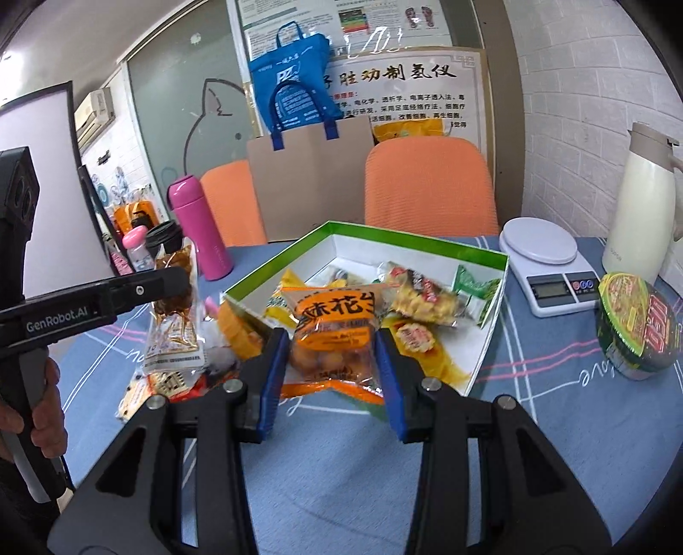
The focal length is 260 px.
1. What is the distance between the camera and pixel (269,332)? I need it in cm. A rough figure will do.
Close to 25 centimeters.
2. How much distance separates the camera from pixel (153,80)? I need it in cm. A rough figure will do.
94 centimeters from the camera.
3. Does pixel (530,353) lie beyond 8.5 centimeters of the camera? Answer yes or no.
Yes
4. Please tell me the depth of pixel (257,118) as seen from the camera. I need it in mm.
Roughly 952 millimeters from the viewpoint.
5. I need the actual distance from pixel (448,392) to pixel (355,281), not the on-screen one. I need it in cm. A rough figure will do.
Best guess: 25 centimeters.
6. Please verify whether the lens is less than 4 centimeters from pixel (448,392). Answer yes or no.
No
